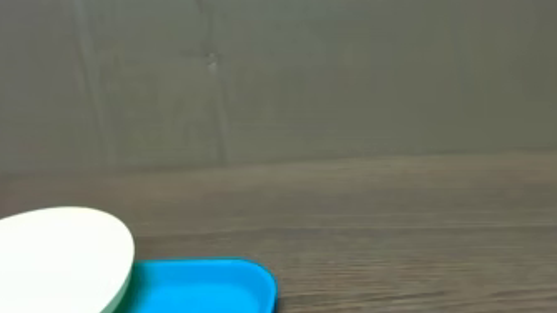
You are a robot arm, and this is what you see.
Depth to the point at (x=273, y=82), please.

61 cm

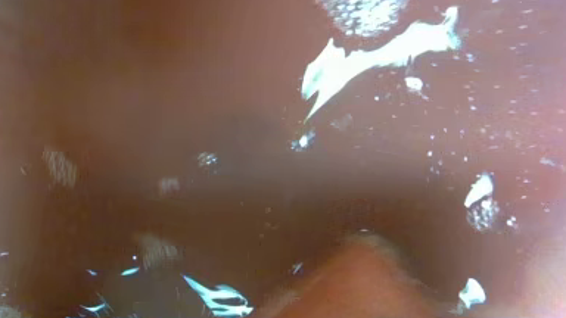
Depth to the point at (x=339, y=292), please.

8 cm

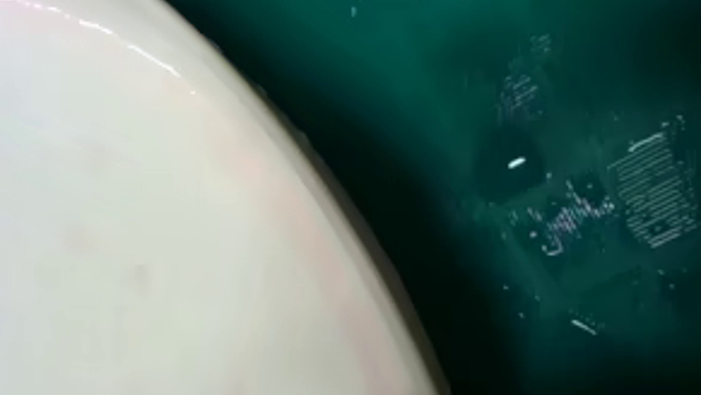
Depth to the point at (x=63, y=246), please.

12 cm

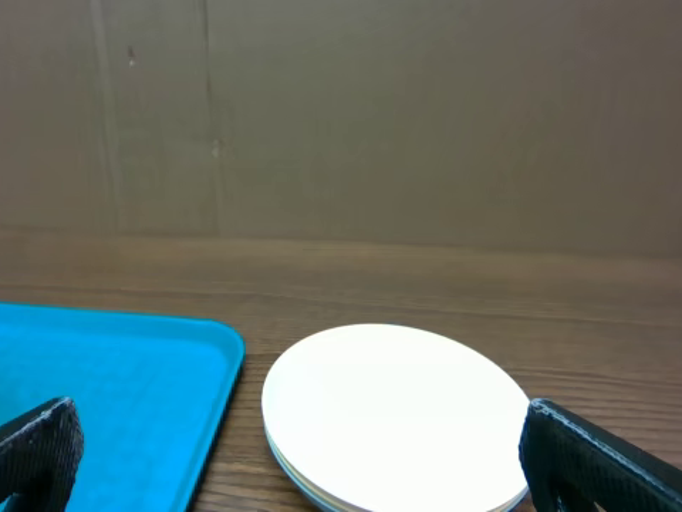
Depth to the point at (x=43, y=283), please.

49 cm

